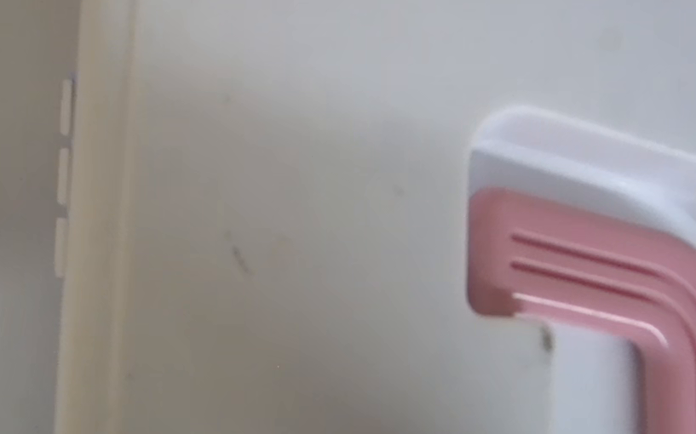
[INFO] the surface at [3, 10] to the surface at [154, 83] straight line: 14.6 cm
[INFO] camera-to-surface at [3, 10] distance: 18.5 cm
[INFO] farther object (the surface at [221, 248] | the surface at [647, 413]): The surface at [647, 413]
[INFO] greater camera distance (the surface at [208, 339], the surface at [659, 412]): The surface at [659, 412]
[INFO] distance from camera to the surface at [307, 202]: 8.2 cm
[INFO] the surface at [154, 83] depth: 7.8 cm
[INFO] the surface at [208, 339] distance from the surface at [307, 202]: 2.3 cm
